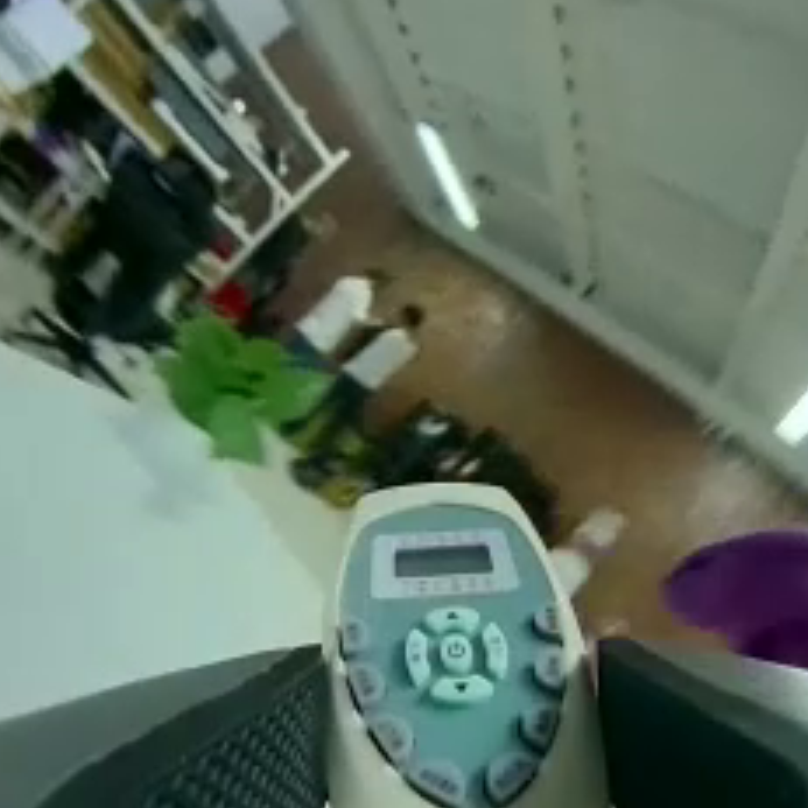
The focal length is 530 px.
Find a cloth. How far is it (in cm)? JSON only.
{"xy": [348, 306], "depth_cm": 417.5}
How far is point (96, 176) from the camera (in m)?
2.453
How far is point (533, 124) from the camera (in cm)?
343.6
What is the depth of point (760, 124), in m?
2.072
